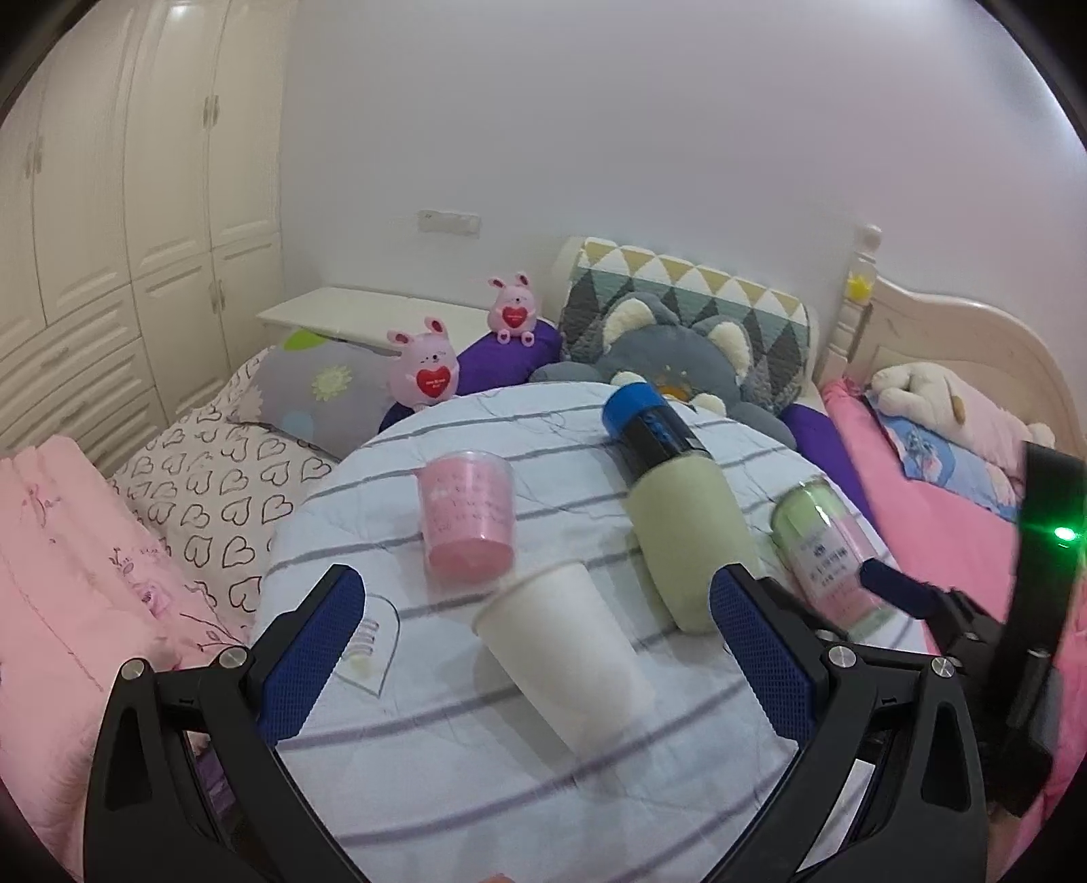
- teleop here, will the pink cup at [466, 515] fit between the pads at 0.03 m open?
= no
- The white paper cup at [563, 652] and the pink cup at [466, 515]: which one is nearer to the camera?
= white paper cup
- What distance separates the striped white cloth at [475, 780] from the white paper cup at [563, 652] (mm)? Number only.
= 86
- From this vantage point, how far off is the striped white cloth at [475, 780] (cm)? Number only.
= 15.8
